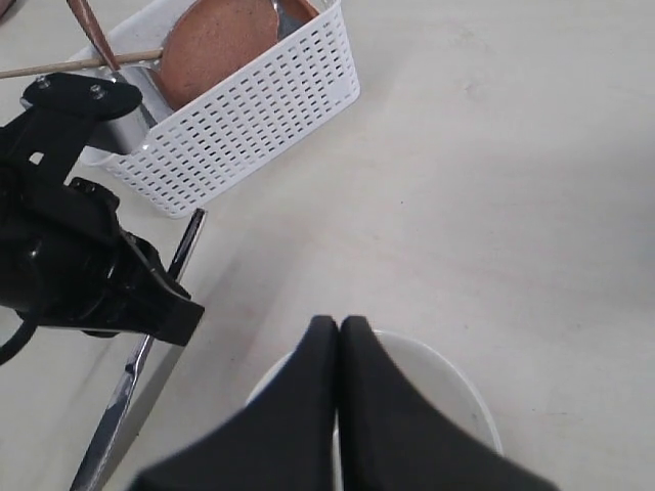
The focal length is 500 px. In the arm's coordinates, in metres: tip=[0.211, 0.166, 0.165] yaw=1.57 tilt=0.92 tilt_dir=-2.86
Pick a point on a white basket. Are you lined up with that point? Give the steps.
White basket: at (247, 123)
Going straight down, the gripper lands at: (438, 448)
Gap right in the image ≈ -0.113 m
Gap up in the image ≈ 0.222 m
Image right, in the arm's axes = (cos(yaw), sin(yaw)) = (cos(1.57), sin(1.57)) = (0.001, 1.000)
Image up, in the arm's axes = (-sin(yaw), cos(yaw)) = (-1.000, 0.001)
Move = gap right * image right + gap up * image up = -0.113 * (0.001, 1.000) + 0.222 * (-1.000, 0.001) = (-0.222, -0.113) m
Goal = tip + move = (0.211, 0.166) + (-0.222, -0.113) = (-0.011, 0.053) m
Distance to move = sqrt((-0.222)^2 + (-0.113)^2) = 0.249 m
Lined up (within 0.02 m)? 0.249 >= 0.02, so no
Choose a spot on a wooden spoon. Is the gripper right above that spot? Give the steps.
Wooden spoon: at (93, 31)
Going straight down, the gripper lands at: (438, 448)
Gap right in the image ≈ -0.205 m
Gap up in the image ≈ 0.275 m
Image right, in the arm's axes = (cos(yaw), sin(yaw)) = (cos(1.57), sin(1.57)) = (0.001, 1.000)
Image up, in the arm's axes = (-sin(yaw), cos(yaw)) = (-1.000, 0.001)
Move = gap right * image right + gap up * image up = -0.205 * (0.001, 1.000) + 0.275 * (-1.000, 0.001) = (-0.275, -0.205) m
Goal = tip + move = (0.211, 0.166) + (-0.275, -0.205) = (-0.064, -0.039) m
Distance to move = sqrt((-0.275)^2 + (-0.205)^2) = 0.343 m
Lined up (within 0.02 m)? 0.343 >= 0.02, so no
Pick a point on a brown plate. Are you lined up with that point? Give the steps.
Brown plate: at (220, 42)
Going straight down, the gripper lands at: (438, 448)
Gap right in the image ≈ -0.143 m
Gap up in the image ≈ 0.314 m
Image right, in the arm's axes = (cos(yaw), sin(yaw)) = (cos(1.57), sin(1.57)) = (0.001, 1.000)
Image up, in the arm's axes = (-sin(yaw), cos(yaw)) = (-1.000, 0.001)
Move = gap right * image right + gap up * image up = -0.143 * (0.001, 1.000) + 0.314 * (-1.000, 0.001) = (-0.314, -0.143) m
Goal = tip + move = (0.211, 0.166) + (-0.314, -0.143) = (-0.103, 0.023) m
Distance to move = sqrt((-0.314)^2 + (-0.143)^2) = 0.345 m
Lined up (within 0.02 m)? 0.345 >= 0.02, so no
